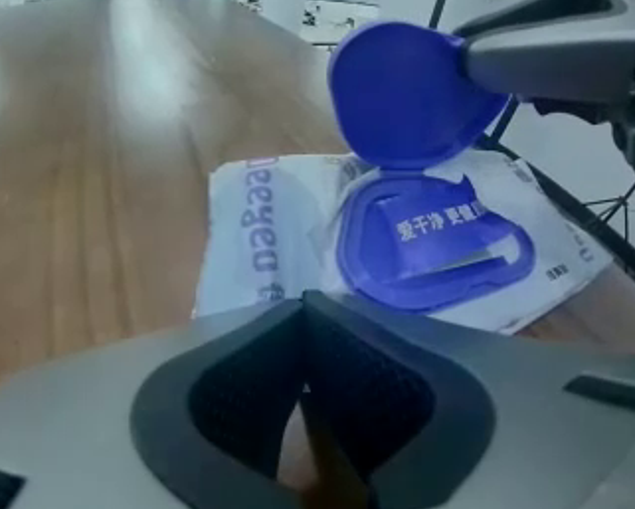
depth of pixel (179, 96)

19.9 cm

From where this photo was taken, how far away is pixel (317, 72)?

28.0 cm

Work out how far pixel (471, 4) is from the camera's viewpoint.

130.9 cm

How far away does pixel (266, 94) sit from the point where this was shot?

22.7 cm

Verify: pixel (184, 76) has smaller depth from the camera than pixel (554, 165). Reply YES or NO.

YES

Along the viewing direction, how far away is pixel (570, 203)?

147.9 cm

